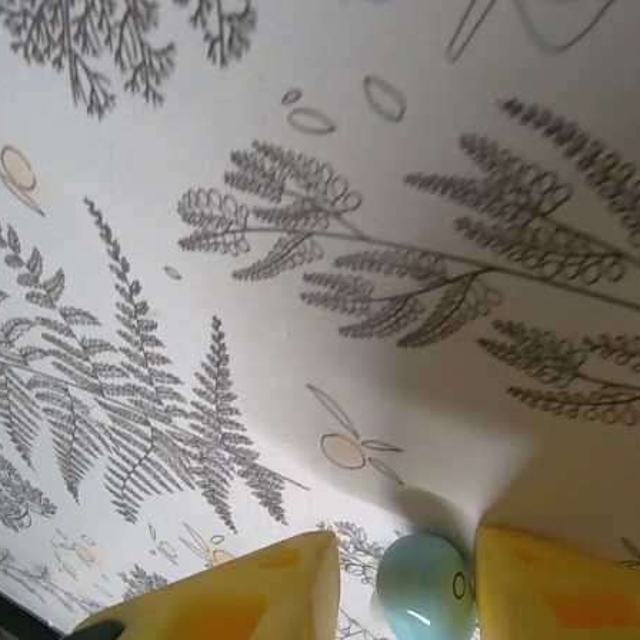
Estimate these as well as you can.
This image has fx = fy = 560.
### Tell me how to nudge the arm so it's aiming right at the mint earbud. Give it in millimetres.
right by 3 mm, down by 4 mm

